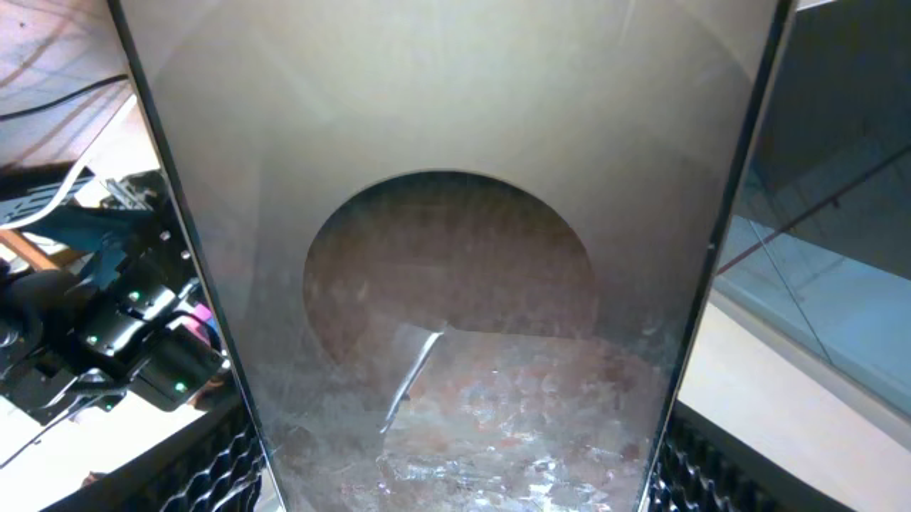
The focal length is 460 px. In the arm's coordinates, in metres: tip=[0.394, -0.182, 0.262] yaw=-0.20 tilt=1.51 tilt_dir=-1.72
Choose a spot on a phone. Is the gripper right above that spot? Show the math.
Phone: pixel (456, 214)
Where the gripper would land: (414, 381)
Gap right in the image ≈ 0.028 m
Gap up in the image ≈ 0.002 m
Image right, in the arm's axes = (cos(yaw), sin(yaw)) = (cos(-0.20), sin(-0.20)) = (0.980, -0.199)
Image up, in the arm's axes = (-sin(yaw), cos(yaw)) = (0.199, 0.980)
Move = gap right * image right + gap up * image up = 0.028 * (0.980, -0.199) + 0.002 * (0.199, 0.980) = (0.028, -0.004) m
Target = tip + move = (0.394, -0.182) + (0.028, -0.004) = (0.422, -0.186) m
Distance to move = sqrt(0.028^2 + (-0.004)^2) = 0.028 m
Lined up (within 0.02 m)? 0.028 >= 0.02, so no
